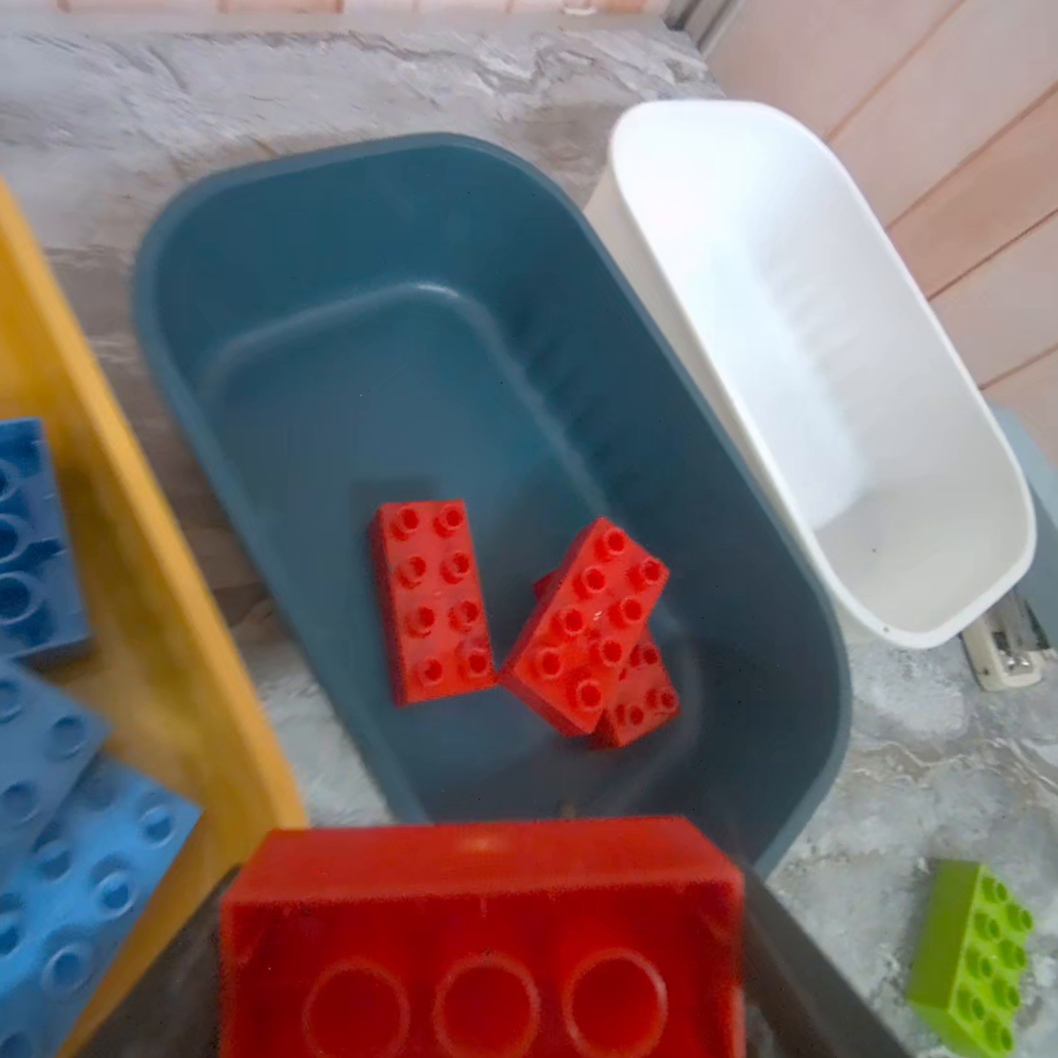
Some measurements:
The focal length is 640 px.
Operator: Numbering them 1 and 2 from the right in this photo, which gets number 1, the studs-up red brick near (440,659) or the green lego near (969,961)?
Robot: The green lego.
Operator: In pixel coordinates with the origin at the top-left and y increasing downward, which has the smaller y value: the green lego near (969,961) or the studs-up red brick near (440,659)?
Robot: The studs-up red brick.
Operator: In standard pixel coordinates, does the studs-up red brick near (440,659) have a larger x-coordinate than the green lego near (969,961)?
Robot: No.
